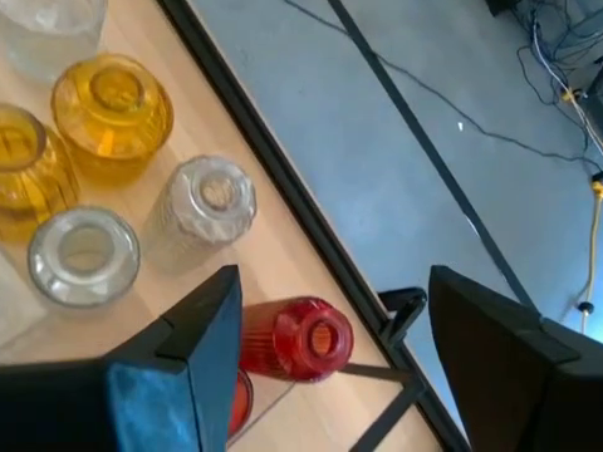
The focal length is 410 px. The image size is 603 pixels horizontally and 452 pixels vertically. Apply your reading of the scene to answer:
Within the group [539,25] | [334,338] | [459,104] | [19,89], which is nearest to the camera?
[334,338]

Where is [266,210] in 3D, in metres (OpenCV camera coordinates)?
(-0.036, -0.016, 0.422)

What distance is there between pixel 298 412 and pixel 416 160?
1.54m

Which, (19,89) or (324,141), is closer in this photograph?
(19,89)

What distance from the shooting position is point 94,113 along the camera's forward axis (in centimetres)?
23.3

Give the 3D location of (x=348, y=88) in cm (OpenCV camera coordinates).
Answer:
(19.5, -56.9, 168.0)

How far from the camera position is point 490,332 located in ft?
0.25

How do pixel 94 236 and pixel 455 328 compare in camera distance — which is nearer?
pixel 455 328

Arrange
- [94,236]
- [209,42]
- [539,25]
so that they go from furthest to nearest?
[539,25] → [209,42] → [94,236]

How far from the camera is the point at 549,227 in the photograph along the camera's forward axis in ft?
6.94

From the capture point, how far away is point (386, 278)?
153.7 centimetres

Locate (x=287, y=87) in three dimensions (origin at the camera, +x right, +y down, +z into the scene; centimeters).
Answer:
(-5.4, -52.3, 153.1)

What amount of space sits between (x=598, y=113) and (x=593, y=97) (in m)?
0.13

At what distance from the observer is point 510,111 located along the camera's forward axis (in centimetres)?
220.2

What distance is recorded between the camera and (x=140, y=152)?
0.26 meters

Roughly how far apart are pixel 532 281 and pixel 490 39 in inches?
53.60

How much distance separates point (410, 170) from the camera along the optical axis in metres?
1.74

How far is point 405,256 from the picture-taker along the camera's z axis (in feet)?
5.27

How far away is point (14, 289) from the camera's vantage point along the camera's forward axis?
8.41 inches

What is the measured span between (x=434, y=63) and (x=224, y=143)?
1873 millimetres

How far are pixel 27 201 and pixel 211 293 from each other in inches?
7.24

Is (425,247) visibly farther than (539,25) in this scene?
No

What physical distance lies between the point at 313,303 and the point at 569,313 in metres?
2.27
